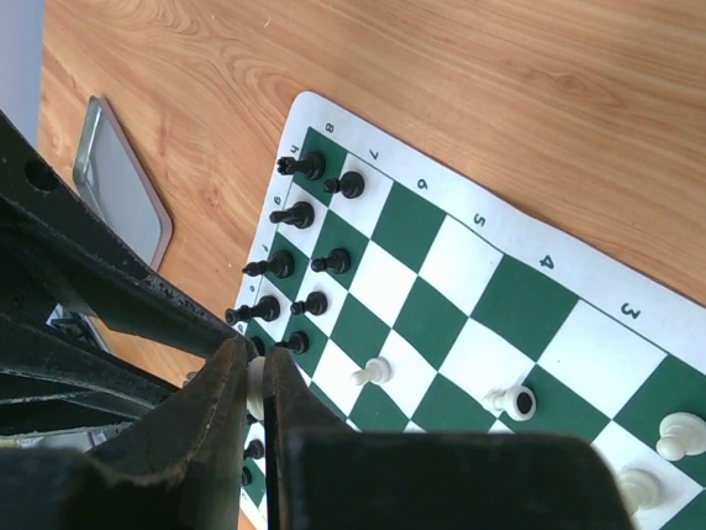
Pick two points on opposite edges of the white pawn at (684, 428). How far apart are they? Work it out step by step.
Physical size ≈ 1.6 cm
Endpoints: (684, 413), (684, 456)
Apparent size = 456 − 413 = 43 px
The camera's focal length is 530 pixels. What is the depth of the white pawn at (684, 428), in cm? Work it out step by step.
Distance from the camera = focal length × physical size ÷ apparent size = 530 × 1.6 ÷ 43 = 19.7 cm
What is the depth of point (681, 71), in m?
0.19
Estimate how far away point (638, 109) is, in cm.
19.9
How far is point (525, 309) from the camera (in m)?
0.24
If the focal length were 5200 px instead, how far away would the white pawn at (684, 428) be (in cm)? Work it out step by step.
Distance from the camera = focal length × physical size ÷ apparent size = 5200 × 1.6 ÷ 43 = 193.5 cm
